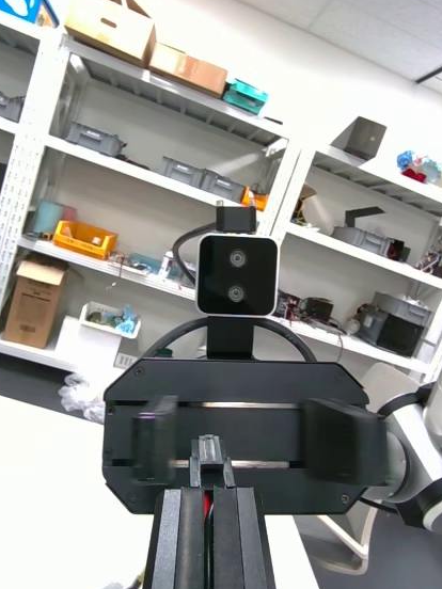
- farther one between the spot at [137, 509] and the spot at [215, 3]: The spot at [215, 3]
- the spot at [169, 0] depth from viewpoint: 2.56 m
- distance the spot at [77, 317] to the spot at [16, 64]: 1.52 m
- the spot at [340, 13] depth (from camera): 2.50 m
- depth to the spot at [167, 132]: 2.70 m
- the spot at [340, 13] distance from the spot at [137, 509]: 3.00 m
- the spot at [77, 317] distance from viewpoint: 2.62 m
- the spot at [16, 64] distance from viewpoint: 2.46 m
